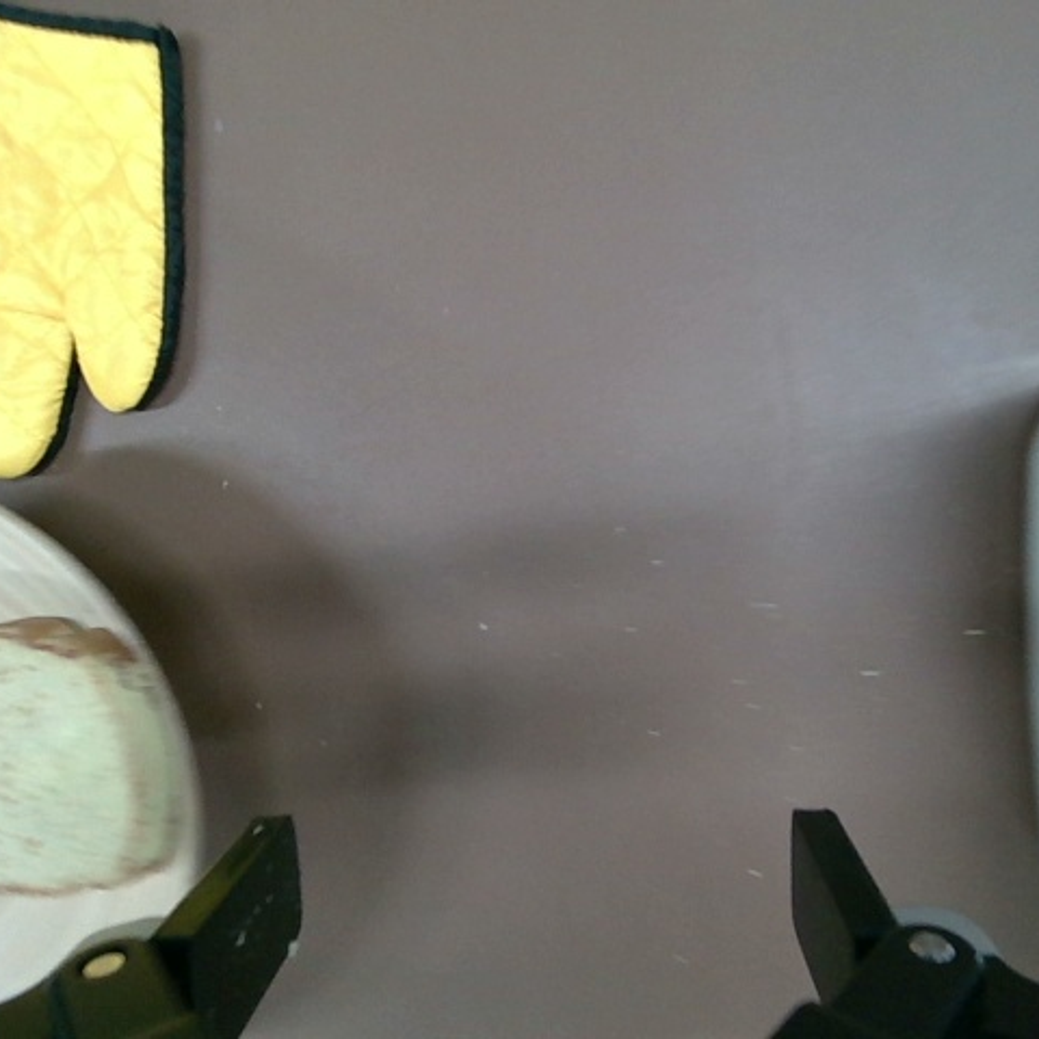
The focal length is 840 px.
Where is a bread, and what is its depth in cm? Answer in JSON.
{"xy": [40, 767], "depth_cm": 33.8}
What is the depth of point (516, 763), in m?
0.404
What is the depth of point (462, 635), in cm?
40.3
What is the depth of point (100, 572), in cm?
42.6
